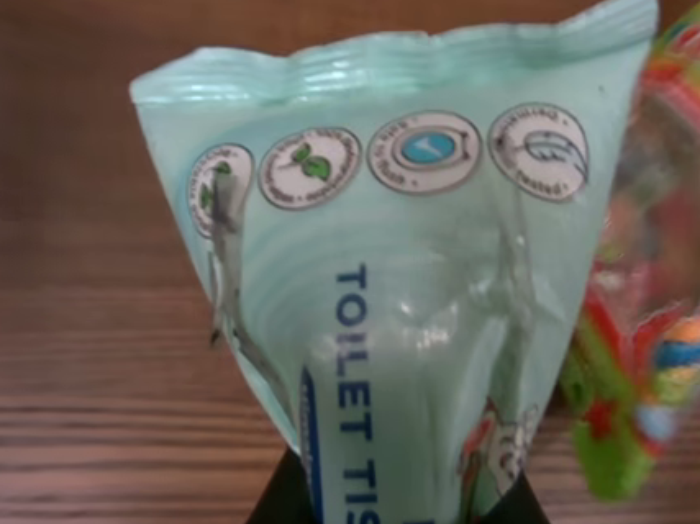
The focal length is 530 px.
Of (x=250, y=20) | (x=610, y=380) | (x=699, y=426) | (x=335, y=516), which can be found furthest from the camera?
(x=699, y=426)

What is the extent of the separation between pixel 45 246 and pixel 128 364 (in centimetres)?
4.6

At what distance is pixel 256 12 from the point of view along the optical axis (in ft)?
0.627

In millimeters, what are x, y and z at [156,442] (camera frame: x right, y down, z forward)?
(-64, 60, 184)

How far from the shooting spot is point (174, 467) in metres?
0.184

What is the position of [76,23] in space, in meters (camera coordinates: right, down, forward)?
(-0.088, -0.077, 0.181)

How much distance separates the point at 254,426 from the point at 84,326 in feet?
0.212

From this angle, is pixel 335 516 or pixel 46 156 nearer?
pixel 335 516

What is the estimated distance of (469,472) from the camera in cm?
7.5

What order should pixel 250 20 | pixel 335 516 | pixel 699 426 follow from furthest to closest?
1. pixel 699 426
2. pixel 250 20
3. pixel 335 516

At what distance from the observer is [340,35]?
19.6 centimetres

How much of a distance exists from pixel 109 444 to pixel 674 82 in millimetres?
230

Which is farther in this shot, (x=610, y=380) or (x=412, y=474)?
(x=610, y=380)

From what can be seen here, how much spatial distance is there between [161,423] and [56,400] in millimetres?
33

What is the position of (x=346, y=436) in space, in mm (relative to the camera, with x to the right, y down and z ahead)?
(0, 24, 74)

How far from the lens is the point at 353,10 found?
0.647 ft

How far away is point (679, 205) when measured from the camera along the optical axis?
17.3 centimetres

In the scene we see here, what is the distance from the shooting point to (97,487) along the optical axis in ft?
0.592

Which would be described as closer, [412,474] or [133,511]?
[412,474]

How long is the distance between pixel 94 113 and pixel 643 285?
19.2 cm

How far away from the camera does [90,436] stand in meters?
0.180

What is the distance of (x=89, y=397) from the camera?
180 mm
